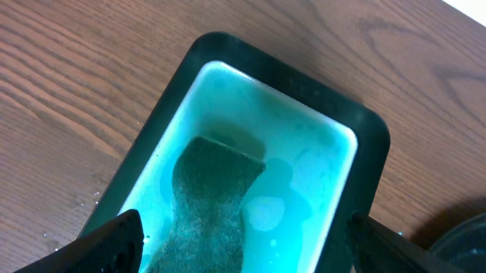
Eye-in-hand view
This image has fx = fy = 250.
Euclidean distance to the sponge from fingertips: 0.093 metres
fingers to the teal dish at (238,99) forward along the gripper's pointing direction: 0.151 metres
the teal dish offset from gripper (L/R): 0.005 metres to the left
